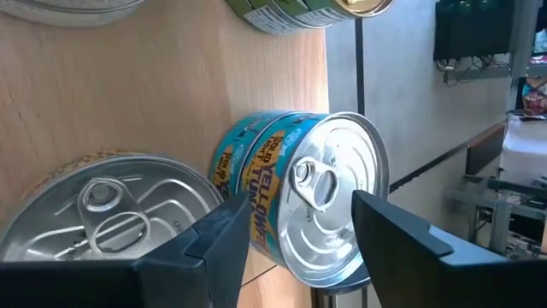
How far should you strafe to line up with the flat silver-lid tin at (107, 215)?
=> Left 0.073 m
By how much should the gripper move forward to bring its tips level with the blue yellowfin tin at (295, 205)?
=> 0.008 m
